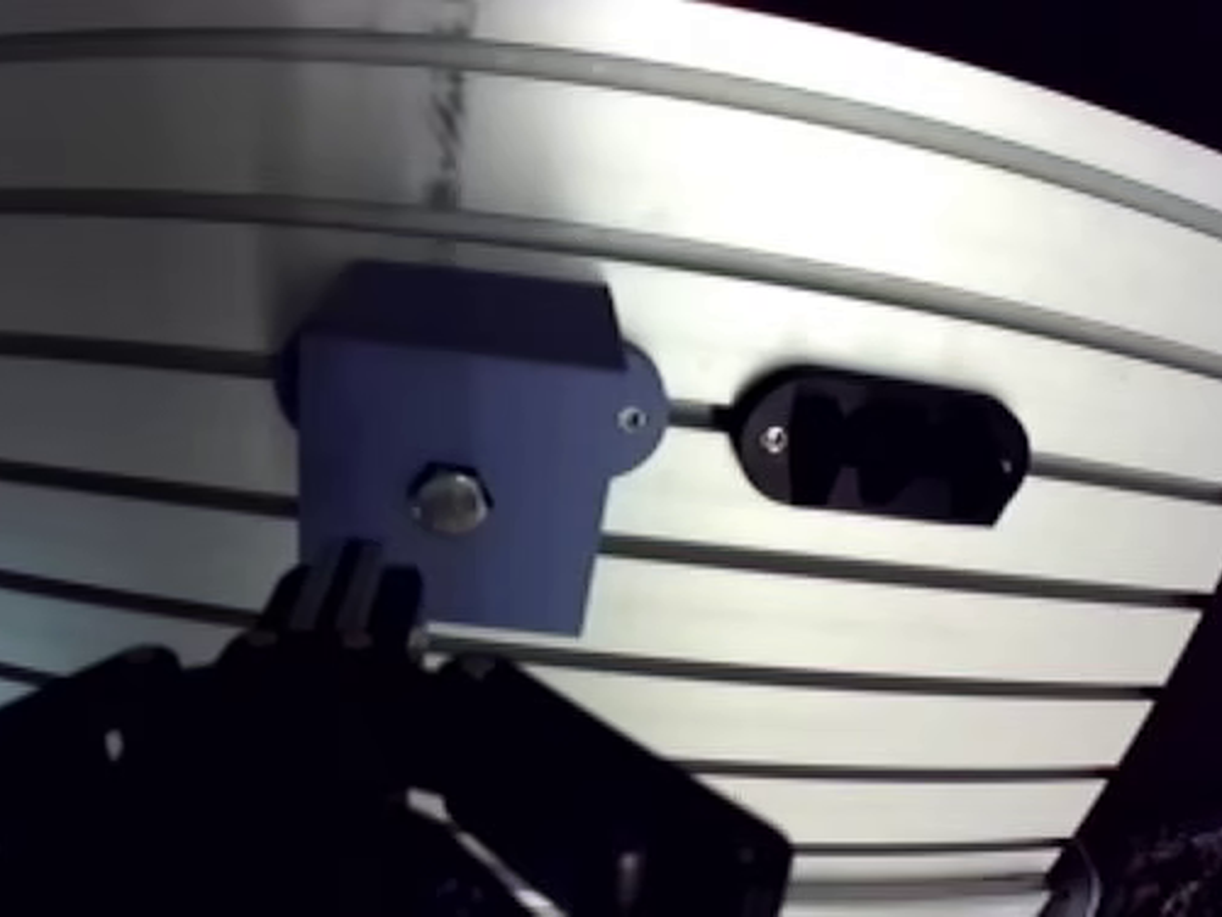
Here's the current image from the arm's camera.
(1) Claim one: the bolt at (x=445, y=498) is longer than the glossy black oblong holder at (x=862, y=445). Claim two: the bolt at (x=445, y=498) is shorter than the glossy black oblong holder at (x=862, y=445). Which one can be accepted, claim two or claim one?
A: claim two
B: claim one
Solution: A: claim two
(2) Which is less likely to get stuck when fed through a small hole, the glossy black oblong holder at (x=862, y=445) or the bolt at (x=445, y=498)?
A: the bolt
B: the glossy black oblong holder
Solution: A: the bolt
